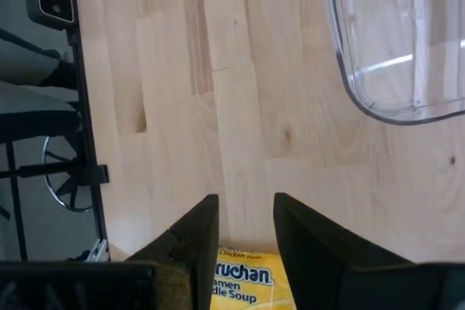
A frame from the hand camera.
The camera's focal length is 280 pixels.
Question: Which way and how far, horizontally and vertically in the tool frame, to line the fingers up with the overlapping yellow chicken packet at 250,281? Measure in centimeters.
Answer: 2.0 cm right, then 15.1 cm down.

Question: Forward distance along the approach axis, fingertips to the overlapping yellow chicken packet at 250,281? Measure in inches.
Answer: 4.5 in.

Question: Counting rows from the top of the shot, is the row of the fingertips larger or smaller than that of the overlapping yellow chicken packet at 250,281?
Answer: Smaller.

